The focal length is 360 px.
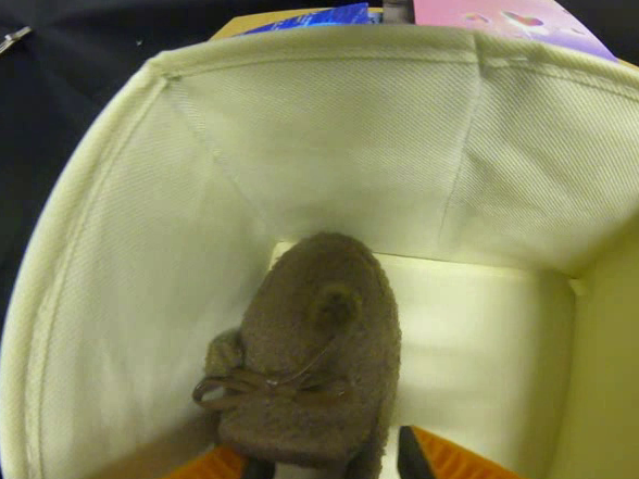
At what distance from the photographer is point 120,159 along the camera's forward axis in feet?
0.302

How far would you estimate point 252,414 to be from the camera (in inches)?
4.59

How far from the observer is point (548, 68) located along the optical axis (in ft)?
0.232

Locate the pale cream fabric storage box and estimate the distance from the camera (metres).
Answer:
(142, 246), 0.109 metres

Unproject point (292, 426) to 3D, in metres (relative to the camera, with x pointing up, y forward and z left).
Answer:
(-0.076, 0.111, 0.010)

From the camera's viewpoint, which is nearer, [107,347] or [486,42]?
[486,42]

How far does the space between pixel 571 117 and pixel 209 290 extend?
15.8 centimetres

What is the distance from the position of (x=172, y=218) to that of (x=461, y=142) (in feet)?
0.346

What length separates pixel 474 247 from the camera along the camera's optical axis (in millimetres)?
177

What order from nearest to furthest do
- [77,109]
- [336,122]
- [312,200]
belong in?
[336,122] < [312,200] < [77,109]

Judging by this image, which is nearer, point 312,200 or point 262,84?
point 262,84

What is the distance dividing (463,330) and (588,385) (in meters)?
0.084

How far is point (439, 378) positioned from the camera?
17.7 cm

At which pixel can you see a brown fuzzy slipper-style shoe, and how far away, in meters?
(311, 354), 0.130 meters

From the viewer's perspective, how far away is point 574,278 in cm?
18.1

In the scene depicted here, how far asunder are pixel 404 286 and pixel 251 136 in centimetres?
12.8

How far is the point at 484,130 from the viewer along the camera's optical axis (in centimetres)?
10.3

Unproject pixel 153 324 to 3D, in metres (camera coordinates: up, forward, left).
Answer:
(-0.033, 0.117, 0.061)

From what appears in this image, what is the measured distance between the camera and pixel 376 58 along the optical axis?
0.279 ft
